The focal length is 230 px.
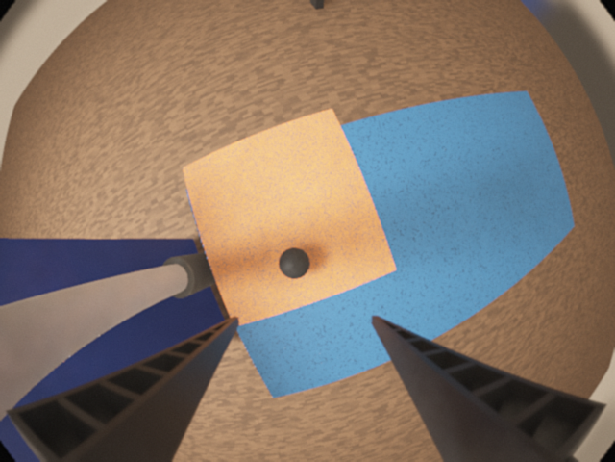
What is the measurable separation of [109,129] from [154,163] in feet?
2.06

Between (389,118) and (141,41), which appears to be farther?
(141,41)

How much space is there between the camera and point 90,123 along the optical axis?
1106 millimetres

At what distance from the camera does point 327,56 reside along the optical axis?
3.530 feet

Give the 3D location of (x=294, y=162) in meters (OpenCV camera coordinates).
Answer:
(-0.026, -0.137, 0.447)

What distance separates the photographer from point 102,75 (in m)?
1.12

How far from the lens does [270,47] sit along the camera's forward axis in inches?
42.71

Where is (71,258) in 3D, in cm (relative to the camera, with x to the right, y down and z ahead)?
(-56.8, 6.6, 34.5)

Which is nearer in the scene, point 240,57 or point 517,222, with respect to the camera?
point 517,222

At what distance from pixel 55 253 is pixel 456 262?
0.92 m

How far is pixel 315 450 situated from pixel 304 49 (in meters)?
2.50

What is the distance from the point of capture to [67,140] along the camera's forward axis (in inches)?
43.78

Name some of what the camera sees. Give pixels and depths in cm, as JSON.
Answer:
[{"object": "ball", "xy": [294, 263], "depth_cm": 38.5}]

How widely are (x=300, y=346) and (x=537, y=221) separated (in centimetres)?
73.3

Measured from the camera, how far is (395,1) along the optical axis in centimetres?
108.5

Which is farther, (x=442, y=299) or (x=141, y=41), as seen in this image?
(x=141, y=41)

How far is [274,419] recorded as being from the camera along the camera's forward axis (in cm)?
103.0

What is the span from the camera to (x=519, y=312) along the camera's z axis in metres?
1.01
